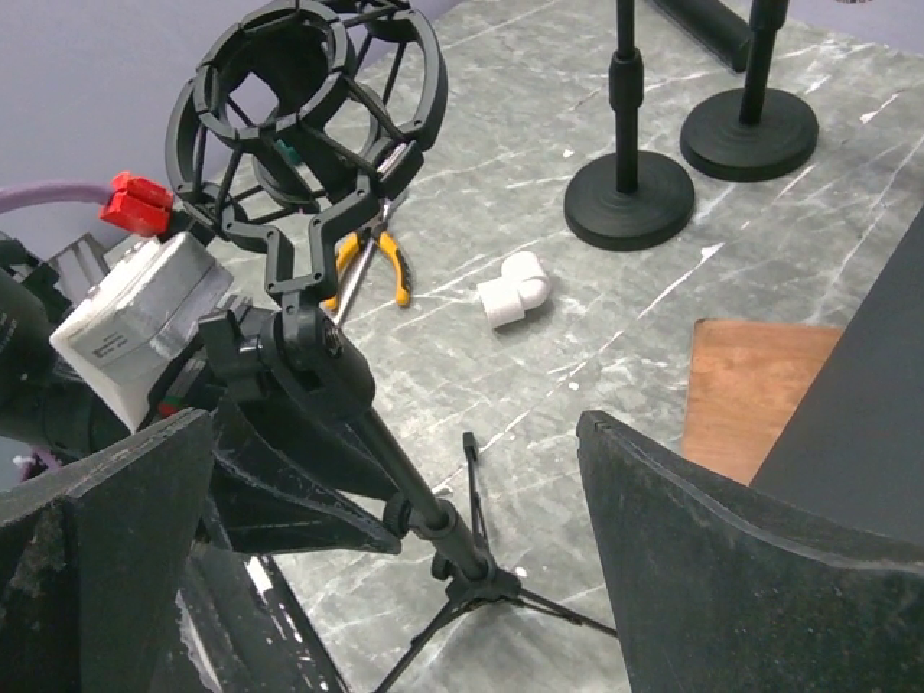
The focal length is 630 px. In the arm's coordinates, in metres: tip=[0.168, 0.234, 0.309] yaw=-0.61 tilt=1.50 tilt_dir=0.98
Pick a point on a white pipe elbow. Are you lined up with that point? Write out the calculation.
White pipe elbow: pixel (513, 295)
Where the gripper would land if lowered straight down: (545, 648)
Offset right in the image: about 0.008 m (as if seen from straight overhead; perspective puts the point's pixel left of the landing spot)
Offset up in the image: about 0.249 m
Image right, in the arm's axes = (cos(yaw), sin(yaw)) = (cos(-0.61), sin(-0.61)) = (0.820, -0.573)
Image up, in the arm's axes = (-sin(yaw), cos(yaw)) = (0.573, 0.820)
Move = offset right * image right + offset up * image up = 0.008 * (0.820, -0.573) + 0.249 * (0.573, 0.820) = (0.149, 0.200) m
Target = tip + move = (0.168, 0.234) + (0.149, 0.200) = (0.317, 0.434) m
Length of the move = sqrt(0.149^2 + 0.200^2) = 0.249 m
Lined up (within 0.02 m)? 0.249 >= 0.02, so no
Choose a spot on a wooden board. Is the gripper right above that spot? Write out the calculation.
Wooden board: pixel (754, 360)
Where the gripper would land if lowered straight down: (545, 648)
Offset right in the image: about 0.165 m
Offset up in the image: about 0.172 m
Image right, in the arm's axes = (cos(yaw), sin(yaw)) = (cos(-0.61), sin(-0.61)) = (0.820, -0.573)
Image up, in the arm's axes = (-sin(yaw), cos(yaw)) = (0.573, 0.820)
Move = offset right * image right + offset up * image up = 0.165 * (0.820, -0.573) + 0.172 * (0.573, 0.820) = (0.234, 0.046) m
Target = tip + move = (0.168, 0.234) + (0.234, 0.046) = (0.402, 0.280) m
Length of the move = sqrt(0.234^2 + 0.046^2) = 0.238 m
Lined up (within 0.02 m)? 0.238 >= 0.02, so no
